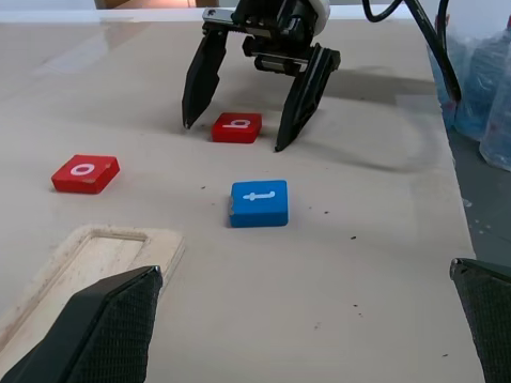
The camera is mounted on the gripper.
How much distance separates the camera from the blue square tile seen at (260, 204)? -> 8.8in
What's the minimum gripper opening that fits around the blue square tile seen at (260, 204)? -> 1.2in
